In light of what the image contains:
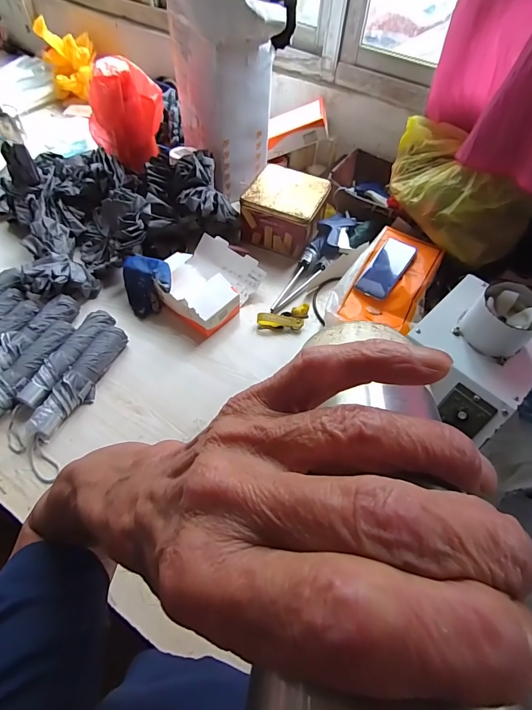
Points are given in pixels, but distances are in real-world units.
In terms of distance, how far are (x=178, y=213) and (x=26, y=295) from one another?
408 millimetres

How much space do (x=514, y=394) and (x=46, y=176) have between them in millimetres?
1138

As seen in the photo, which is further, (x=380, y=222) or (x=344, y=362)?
(x=380, y=222)

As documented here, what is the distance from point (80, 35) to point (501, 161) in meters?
1.476

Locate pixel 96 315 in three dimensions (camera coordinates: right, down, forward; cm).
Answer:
(-36.5, -8.5, 78.5)

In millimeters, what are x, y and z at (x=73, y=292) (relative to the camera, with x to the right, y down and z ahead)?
(-448, -146, 844)

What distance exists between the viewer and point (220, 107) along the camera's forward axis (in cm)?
86.2

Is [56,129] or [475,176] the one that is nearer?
[475,176]

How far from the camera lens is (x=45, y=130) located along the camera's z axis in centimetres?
124.8

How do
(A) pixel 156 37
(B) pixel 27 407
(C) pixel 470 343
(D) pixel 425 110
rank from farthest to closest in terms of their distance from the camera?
(A) pixel 156 37
(D) pixel 425 110
(B) pixel 27 407
(C) pixel 470 343

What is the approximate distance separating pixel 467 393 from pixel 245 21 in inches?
32.46

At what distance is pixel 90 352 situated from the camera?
2.424ft

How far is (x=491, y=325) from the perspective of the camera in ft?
1.624

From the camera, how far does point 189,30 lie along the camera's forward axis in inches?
31.69

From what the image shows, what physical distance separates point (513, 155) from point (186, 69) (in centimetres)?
79.0

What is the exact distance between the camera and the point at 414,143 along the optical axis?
0.903 metres

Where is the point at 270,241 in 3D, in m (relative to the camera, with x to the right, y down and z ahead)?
(0.011, -0.298, 0.955)

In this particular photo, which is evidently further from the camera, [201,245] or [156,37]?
[156,37]

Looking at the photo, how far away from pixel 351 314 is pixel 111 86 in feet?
2.628

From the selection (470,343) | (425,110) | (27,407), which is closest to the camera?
(470,343)

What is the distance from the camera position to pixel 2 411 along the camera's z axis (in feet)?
2.255

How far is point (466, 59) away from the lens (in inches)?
31.76

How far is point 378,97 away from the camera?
96.2cm
